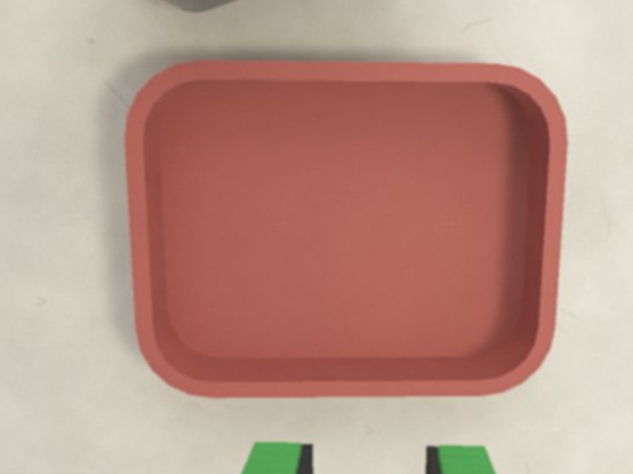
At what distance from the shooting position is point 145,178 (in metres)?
0.330

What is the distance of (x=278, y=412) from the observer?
1.265 feet

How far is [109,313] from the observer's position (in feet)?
1.237

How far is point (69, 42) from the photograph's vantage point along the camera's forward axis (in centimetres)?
35.3

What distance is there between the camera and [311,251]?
366mm

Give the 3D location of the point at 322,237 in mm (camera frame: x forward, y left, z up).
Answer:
(365, -3, 0)

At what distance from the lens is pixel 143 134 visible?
327 mm

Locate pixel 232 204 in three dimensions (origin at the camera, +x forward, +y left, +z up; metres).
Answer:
(0.363, 0.039, 0.015)

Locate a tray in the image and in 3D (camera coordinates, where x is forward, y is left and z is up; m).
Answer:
(345,227), at (0.364, -0.014, 0.004)

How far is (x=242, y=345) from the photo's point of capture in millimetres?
376

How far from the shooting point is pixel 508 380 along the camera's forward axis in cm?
34.4

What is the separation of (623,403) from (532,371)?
7.3 centimetres

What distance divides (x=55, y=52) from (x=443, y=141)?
178 millimetres
